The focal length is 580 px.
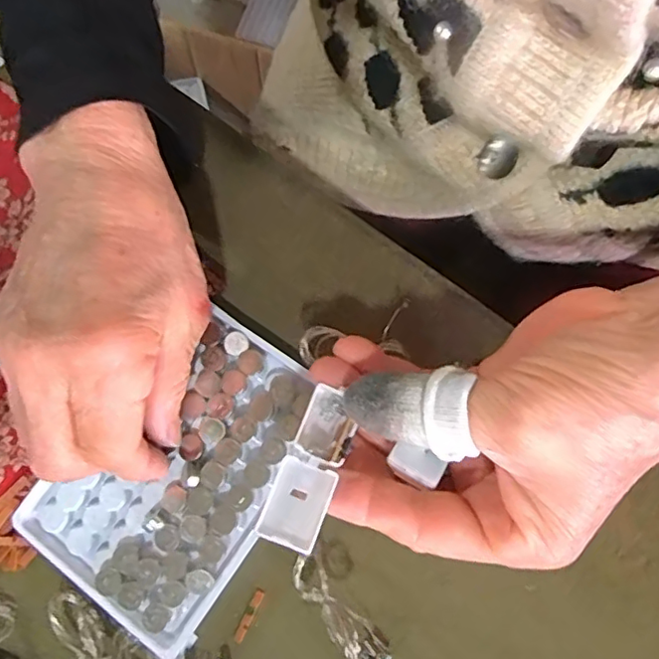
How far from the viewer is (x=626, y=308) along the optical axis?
18.6 centimetres

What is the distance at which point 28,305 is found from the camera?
0.195m

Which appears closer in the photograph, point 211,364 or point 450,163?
point 211,364

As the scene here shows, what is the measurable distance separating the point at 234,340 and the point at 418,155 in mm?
139

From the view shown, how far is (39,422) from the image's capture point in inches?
7.92

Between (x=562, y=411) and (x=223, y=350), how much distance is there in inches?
5.82

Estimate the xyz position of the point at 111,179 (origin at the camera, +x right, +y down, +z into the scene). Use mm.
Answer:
(-76, -53, 205)

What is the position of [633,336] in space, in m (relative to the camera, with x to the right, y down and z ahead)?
(0.091, 0.002, 0.173)

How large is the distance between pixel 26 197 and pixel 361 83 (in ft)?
0.607

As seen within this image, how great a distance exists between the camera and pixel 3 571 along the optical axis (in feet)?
0.863

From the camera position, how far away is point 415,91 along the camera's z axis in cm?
29.7

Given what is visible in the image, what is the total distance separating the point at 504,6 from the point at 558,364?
131mm

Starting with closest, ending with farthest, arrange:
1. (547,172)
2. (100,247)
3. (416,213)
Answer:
(100,247) → (547,172) → (416,213)

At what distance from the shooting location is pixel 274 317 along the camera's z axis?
10.76 inches

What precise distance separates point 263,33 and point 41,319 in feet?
3.777

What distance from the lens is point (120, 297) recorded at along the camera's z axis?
0.634ft

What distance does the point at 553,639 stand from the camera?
22.8 cm

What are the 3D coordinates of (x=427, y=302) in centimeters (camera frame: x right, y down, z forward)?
(4.5, -1.2, 26.6)

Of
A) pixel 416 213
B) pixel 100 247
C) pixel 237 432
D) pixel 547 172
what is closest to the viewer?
pixel 100 247

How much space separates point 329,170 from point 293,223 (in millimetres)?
97

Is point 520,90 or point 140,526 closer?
point 520,90

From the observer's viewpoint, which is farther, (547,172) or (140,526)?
(547,172)

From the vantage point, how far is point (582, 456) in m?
0.171
